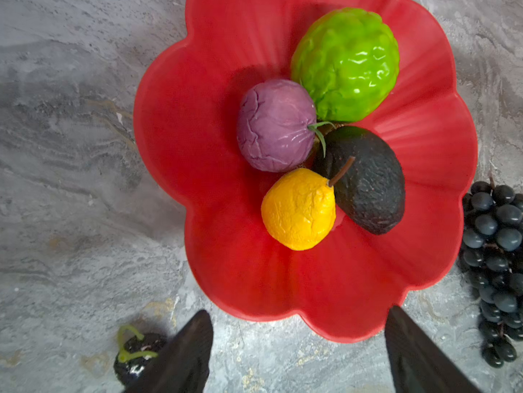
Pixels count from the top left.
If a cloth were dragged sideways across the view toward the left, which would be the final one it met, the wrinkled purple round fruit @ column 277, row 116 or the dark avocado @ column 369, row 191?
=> the wrinkled purple round fruit
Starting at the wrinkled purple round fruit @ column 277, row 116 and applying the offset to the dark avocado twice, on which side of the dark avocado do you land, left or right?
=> right
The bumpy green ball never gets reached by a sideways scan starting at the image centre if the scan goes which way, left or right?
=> left
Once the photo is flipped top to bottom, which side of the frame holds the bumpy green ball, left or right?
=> right
